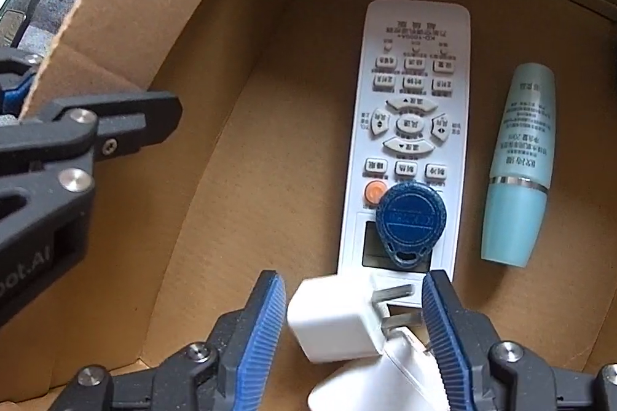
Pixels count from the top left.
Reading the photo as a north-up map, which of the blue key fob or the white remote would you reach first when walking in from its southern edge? the blue key fob
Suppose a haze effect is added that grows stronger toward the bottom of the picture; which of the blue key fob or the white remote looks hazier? the blue key fob
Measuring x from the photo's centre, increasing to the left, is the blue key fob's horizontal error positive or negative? negative
